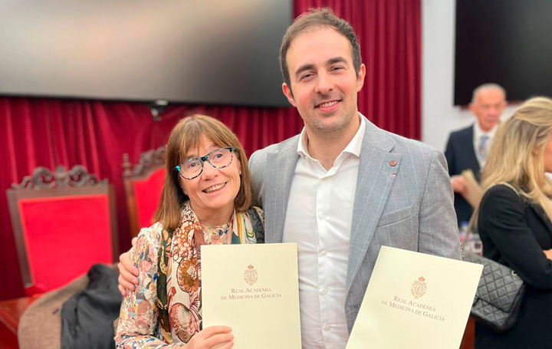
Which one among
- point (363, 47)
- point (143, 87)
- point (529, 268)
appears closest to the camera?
point (529, 268)

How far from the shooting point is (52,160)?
318cm

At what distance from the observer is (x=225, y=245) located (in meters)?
1.17

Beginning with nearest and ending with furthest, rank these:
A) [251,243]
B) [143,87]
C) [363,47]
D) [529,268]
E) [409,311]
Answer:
[409,311] → [251,243] → [529,268] → [143,87] → [363,47]

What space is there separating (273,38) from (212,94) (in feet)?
2.72

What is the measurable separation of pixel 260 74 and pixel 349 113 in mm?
2815

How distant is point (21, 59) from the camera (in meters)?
2.90

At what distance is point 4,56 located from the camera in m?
2.83

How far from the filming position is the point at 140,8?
3.37 meters

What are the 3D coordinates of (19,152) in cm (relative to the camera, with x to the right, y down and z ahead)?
(-180, -16, 309)

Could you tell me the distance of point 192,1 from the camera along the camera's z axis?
3.62 metres

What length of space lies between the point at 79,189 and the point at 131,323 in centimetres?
190

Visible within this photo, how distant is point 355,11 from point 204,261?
4212mm

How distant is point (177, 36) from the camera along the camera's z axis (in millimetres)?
3553

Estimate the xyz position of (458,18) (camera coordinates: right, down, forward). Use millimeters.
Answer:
(1962, -1678, 4711)

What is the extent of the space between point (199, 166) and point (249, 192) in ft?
0.71

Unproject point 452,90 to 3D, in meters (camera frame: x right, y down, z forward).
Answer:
(1.98, -0.94, 4.92)

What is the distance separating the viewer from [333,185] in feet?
4.42

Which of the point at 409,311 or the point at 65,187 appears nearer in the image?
the point at 409,311

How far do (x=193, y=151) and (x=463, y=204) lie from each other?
2.80 metres

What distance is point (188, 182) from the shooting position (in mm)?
1273

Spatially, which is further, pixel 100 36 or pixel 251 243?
pixel 100 36
